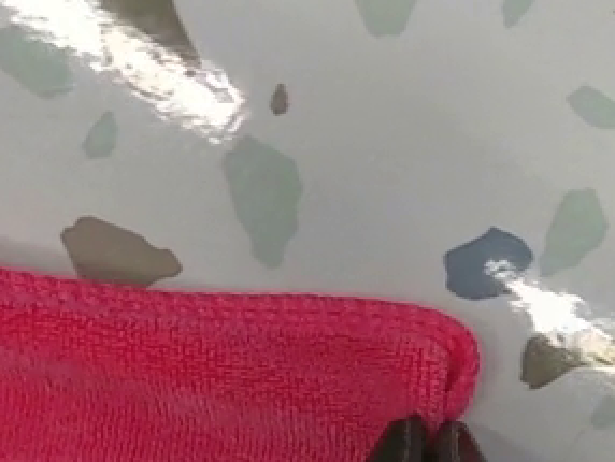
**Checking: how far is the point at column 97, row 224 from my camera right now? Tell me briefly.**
The point at column 97, row 224 sits about 157 mm away.

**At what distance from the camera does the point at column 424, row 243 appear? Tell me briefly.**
The camera is 150 mm from the point at column 424, row 243.

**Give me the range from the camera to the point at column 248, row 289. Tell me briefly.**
I'd estimate 154 mm.

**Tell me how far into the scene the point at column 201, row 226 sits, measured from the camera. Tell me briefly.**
It's roughly 155 mm from the lens.

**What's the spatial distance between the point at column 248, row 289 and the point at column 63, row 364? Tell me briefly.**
Somewhere around 36 mm.

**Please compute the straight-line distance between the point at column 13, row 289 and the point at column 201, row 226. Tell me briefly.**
About 34 mm, straight-line.

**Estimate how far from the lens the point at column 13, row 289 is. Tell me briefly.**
Around 156 mm.

